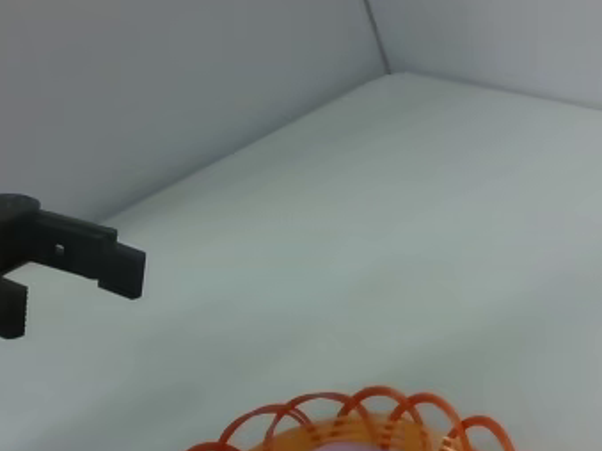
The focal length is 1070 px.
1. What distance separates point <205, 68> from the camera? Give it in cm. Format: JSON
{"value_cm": 89.1}
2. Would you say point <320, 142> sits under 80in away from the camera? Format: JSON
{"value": true}
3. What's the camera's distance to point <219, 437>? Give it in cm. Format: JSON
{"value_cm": 53.5}
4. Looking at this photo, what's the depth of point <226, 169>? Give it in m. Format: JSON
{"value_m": 0.889}
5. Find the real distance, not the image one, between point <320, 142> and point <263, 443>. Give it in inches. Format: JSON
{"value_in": 16.5}
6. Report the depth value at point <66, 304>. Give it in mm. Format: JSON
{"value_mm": 756}
